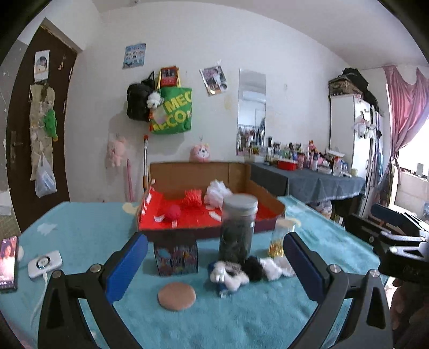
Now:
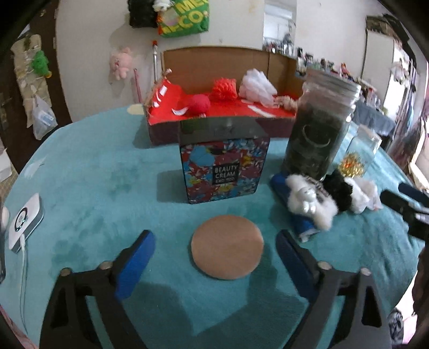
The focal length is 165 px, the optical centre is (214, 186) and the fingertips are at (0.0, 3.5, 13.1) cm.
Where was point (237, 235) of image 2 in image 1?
[182, 292]
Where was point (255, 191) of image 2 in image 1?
[197, 271]
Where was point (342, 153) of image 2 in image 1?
[269, 241]
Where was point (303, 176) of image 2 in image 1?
[224, 262]
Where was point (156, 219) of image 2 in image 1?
[141, 282]
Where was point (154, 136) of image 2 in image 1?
[141, 233]
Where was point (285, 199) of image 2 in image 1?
[210, 275]
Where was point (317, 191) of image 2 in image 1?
[232, 269]
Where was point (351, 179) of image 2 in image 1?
[270, 259]
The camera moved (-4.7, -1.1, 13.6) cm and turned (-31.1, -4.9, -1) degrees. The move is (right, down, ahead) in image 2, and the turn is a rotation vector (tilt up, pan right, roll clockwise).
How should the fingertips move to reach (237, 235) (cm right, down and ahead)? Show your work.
Same point in image 1: (182, 292)
Lens distortion: too large to triangulate
Depth by eye ≈ 12.1 cm
Right of the camera = (x - centre x) · depth / focal length = (237 - 214) · 12.1 / 165 = 1.7 cm
Down from the camera = (y - centre y) · depth / focal length = (235 - 186) · 12.1 / 165 = 3.6 cm
From the fingertips = (right, down, depth) - fingertips = (1.7, 3.6, 12.1) - (0.0, 3.5, 13.1) = (1.7, 0.1, -1.0) cm
Between the fingers? yes
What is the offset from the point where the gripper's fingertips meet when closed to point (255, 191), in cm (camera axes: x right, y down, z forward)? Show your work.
Same point in image 1: (197, 271)
Lens distortion: too large to triangulate
Depth by eye ≈ 16.1 cm
Right of the camera = (x - centre x) · depth / focal length = (255 - 214) · 16.1 / 165 = 4.0 cm
Down from the camera = (y - centre y) · depth / focal length = (191 - 186) · 16.1 / 165 = 0.5 cm
From the fingertips = (right, down, depth) - fingertips = (4.0, 0.5, 16.1) - (0.0, 3.5, 13.1) = (4.0, -3.0, 3.0) cm
Between the fingers? no
